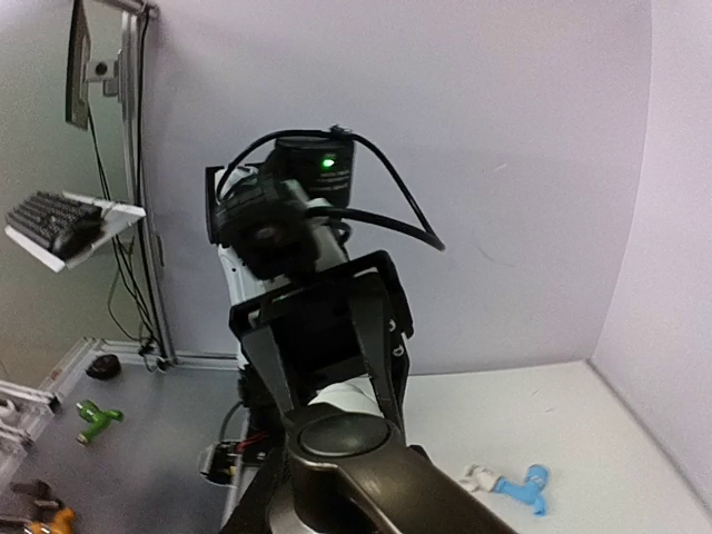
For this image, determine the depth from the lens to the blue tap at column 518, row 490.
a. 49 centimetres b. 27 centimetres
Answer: a
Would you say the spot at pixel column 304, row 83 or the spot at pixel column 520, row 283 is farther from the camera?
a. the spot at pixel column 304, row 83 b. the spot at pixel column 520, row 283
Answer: b
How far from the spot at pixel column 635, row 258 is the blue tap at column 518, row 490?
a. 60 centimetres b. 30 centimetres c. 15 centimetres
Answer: a
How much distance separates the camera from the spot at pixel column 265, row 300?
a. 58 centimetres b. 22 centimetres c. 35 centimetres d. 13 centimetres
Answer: b
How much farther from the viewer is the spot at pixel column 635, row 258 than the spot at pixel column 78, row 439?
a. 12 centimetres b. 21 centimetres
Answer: b
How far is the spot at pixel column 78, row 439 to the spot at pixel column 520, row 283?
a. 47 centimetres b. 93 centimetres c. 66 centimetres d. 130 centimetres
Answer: b
